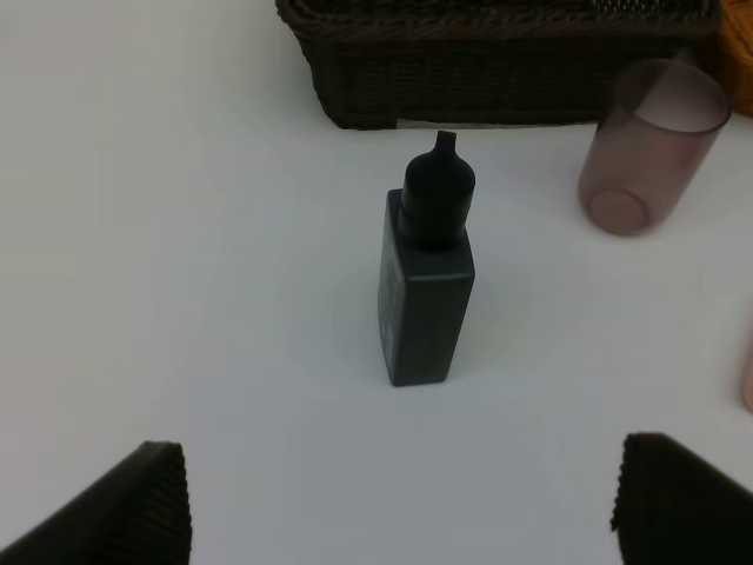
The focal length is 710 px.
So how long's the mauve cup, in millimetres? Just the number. 116
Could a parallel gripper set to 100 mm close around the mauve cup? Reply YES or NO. YES
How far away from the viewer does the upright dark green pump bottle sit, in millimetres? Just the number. 329
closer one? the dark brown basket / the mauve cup mauve cup
